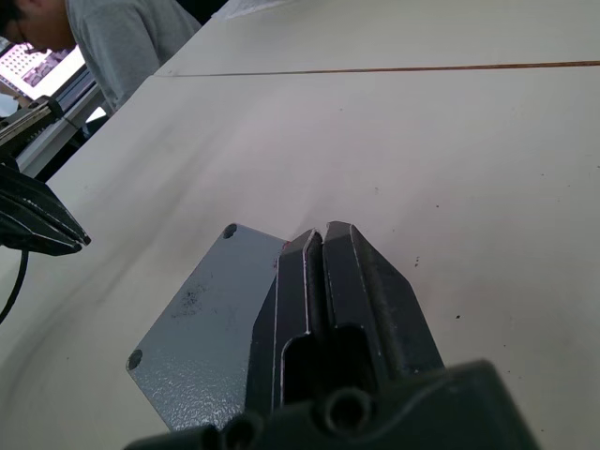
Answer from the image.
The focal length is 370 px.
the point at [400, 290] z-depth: 6.8 cm
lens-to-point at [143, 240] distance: 27.4 cm
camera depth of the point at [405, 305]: 6.5 cm
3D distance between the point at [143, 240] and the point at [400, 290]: 24.6 cm
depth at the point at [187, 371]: 11.3 cm
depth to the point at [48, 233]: 21.7 cm
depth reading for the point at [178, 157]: 34.0 cm
